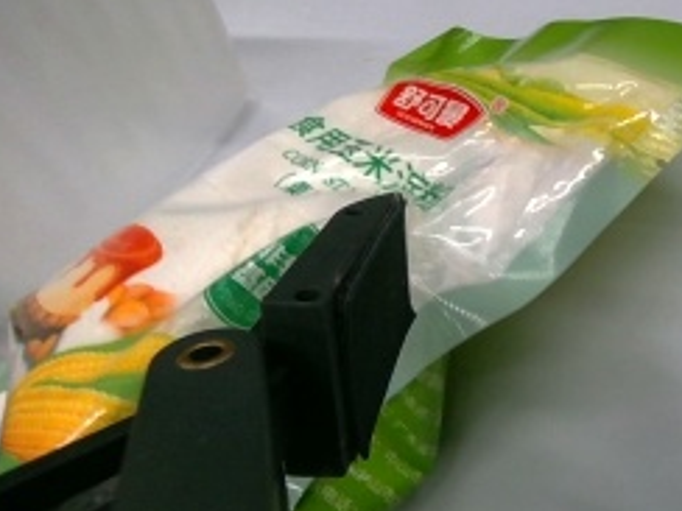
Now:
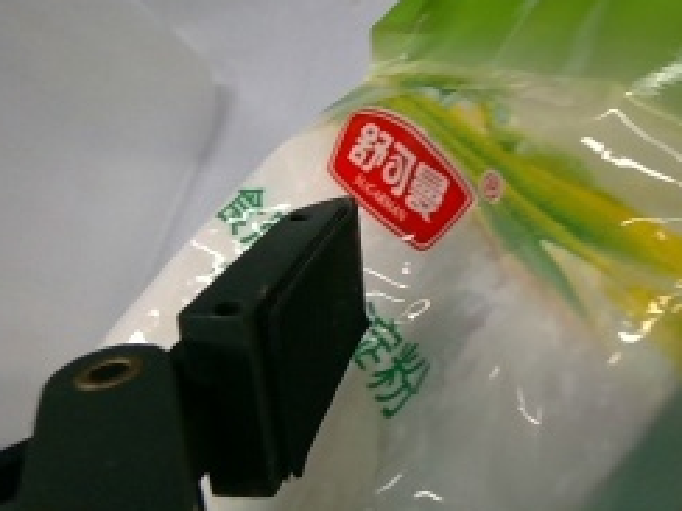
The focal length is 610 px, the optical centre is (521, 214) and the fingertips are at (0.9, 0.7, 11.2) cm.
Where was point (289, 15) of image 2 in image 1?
[312, 64]
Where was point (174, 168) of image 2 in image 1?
[199, 147]
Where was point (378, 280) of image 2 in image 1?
[413, 157]
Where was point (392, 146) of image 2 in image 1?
[427, 96]
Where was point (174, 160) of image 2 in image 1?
[201, 141]
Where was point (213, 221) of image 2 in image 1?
[283, 130]
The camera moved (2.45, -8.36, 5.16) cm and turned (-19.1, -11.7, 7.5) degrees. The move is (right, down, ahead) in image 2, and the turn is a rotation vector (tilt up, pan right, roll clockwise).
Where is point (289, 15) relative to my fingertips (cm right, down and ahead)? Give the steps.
Match in image 1: (312, 64)
Lens distortion: small
With the camera's turn undone = (312, 64) rotated by (19.1, 11.7, -7.5) degrees = (392, -140)
Shift in y = -140 − 15 = -155 px
Pixels from centre = -140 − 214 = -354 px
Depth = (focal length × move down − pixels from centre × move ahead) ÷ shift = (610 × (-8.36) − (-354) × 5.16) ÷ (-155) = (-5099.6 − (-1826.64)) ÷ (-155) = -3272.96 ÷ (-155) = 21.1 cm
Right of the camera = (x − centre x) × depth ÷ focal length = (289 − 521) × 21.1 ÷ 610 = -8.0 cm
Down from the camera = (y − centre y) × depth ÷ focal length = (15 − 214) × 21.1 ÷ 610 = -6.9 cm
From the fingertips = (right, down, depth) − fingertips = (-8.0, -6.9, 21.1) − (0.9, 0.7, 11.2) = (-8.9, -7.6, 9.9) cm
If I closed now, would that point be between the fingertips? no
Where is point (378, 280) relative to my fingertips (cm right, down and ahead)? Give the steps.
Match in image 1: (413, 157)
Lens distortion: small
With the camera's turn undone = (413, 157) rotated by (19.1, 11.7, -7.5) degrees = (514, -52)
Shift in y = -52 − 280 = -332 px
Pixels from centre = -52 − 214 = -266 px
Depth = (focal length × move down − pixels from centre × move ahead) ÷ shift = (610 × (-8.36) − (-266) × 5.16) ÷ (-332) = (-5099.6 − (-1372.56)) ÷ (-332) = -3727.04 ÷ (-332) = 11.2 cm
Right of the camera = (x − centre x) × depth ÷ focal length = (378 − 521) × 11.2 ÷ 610 = -2.6 cm
Down from the camera = (y − centre y) × depth ÷ focal length = (280 − 214) × 11.2 ÷ 610 = 1.2 cm
From the fingertips = (right, down, depth) − fingertips = (-2.6, 1.2, 11.2) − (0.9, 0.7, 11.2) = (-3.5, 0.5, 0.0) cm
If I closed now, would that point be between the fingertips? maybe
